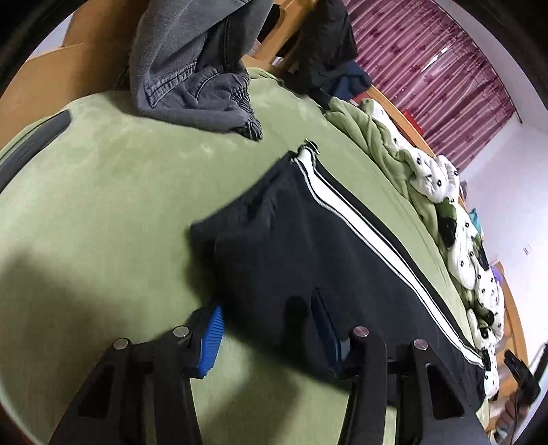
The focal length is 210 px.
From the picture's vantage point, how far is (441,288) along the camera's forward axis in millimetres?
436

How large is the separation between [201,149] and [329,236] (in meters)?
0.131

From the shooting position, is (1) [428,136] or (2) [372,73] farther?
(1) [428,136]

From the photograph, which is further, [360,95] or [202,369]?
[360,95]

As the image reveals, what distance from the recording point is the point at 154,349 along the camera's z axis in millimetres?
62

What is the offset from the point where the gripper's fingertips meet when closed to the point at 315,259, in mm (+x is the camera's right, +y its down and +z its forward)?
(34, -18, 26)

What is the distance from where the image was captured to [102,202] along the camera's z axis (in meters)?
0.081

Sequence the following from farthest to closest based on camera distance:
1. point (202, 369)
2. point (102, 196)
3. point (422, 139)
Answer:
1. point (422, 139)
2. point (102, 196)
3. point (202, 369)

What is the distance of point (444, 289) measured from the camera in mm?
448

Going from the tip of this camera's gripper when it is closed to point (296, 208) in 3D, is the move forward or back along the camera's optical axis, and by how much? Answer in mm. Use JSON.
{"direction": "forward", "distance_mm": 44}

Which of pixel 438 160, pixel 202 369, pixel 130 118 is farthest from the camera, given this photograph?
pixel 438 160

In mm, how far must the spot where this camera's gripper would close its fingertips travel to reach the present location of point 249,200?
69

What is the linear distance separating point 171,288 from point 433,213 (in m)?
0.919

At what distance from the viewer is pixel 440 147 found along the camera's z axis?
5.532 feet

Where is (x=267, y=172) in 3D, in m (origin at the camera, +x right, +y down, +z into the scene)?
(-0.003, -0.061, 0.190)

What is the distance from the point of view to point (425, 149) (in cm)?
78.7

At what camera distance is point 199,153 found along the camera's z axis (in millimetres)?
151

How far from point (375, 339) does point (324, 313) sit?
0.028 meters

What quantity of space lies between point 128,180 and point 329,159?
0.345m

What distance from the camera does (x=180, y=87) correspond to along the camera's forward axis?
0.616 ft

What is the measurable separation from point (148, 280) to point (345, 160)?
0.457 meters

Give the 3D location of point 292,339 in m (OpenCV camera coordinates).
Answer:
(0.012, 0.056, 0.106)

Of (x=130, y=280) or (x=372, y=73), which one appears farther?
(x=372, y=73)

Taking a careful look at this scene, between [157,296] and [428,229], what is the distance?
93.6cm

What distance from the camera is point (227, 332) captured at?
0.310 feet

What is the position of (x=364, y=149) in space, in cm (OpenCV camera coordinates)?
(34.3, -32.2, 66.4)

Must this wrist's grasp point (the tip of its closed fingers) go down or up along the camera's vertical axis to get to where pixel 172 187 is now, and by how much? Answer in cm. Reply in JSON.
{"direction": "up", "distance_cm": 6.5}
